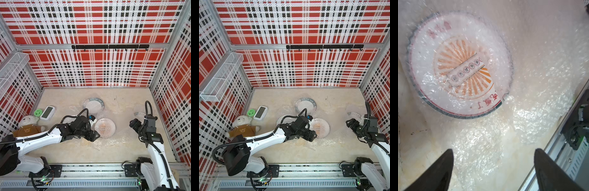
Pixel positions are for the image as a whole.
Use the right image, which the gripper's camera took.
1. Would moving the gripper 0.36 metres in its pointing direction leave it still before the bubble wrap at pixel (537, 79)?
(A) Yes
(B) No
B
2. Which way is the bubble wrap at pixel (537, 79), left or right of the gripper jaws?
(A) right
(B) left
A
